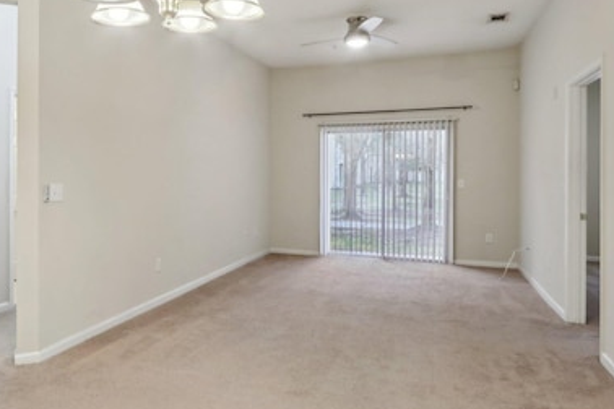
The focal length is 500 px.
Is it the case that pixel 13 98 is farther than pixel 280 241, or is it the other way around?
pixel 280 241

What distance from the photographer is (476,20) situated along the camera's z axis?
5519 millimetres

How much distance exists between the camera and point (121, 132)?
389 cm

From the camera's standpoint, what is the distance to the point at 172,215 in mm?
4797

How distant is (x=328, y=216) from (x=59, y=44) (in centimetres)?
516

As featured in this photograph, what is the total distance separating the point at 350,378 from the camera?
3.22 metres

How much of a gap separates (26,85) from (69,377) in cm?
184

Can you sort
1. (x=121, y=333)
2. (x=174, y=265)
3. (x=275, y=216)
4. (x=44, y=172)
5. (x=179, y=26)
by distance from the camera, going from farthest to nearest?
(x=275, y=216), (x=174, y=265), (x=121, y=333), (x=44, y=172), (x=179, y=26)

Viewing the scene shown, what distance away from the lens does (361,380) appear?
321 cm

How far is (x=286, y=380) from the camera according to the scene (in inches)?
123

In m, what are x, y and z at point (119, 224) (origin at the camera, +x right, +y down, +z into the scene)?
(-1.54, 0.17, 3.94)

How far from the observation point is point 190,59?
503 cm

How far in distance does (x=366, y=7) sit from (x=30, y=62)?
3.25 m

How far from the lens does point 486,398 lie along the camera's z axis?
3067 mm

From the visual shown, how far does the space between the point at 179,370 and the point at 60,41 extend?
232 cm

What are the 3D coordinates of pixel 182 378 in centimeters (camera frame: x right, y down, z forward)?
(-77, 105, 305)

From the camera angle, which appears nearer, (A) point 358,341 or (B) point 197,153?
(A) point 358,341

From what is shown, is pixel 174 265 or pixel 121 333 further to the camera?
pixel 174 265

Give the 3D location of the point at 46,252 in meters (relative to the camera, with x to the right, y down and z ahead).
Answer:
(-1.73, 0.32, 3.13)

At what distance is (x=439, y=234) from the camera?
24.1 feet

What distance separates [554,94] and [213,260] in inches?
150

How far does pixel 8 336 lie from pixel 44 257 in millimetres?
943

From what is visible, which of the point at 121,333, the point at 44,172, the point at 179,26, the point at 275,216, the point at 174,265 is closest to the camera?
the point at 179,26
